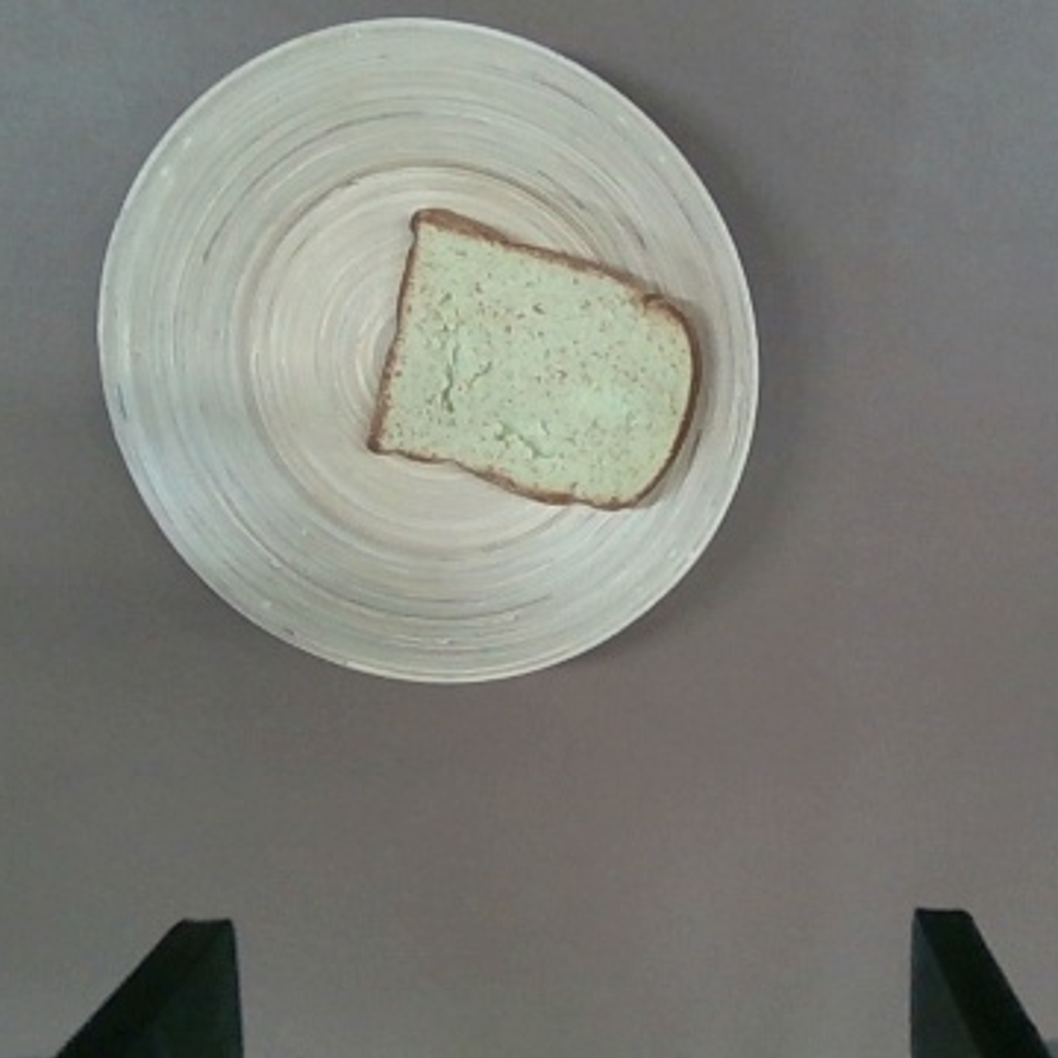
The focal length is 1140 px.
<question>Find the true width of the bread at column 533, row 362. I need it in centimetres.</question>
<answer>about 14.3 centimetres</answer>
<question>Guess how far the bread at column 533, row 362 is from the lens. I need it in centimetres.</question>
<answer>about 52.0 centimetres</answer>
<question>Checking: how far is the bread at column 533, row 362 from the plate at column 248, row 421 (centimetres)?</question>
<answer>about 14.6 centimetres</answer>
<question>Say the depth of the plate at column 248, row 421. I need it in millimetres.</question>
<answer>about 549 millimetres</answer>
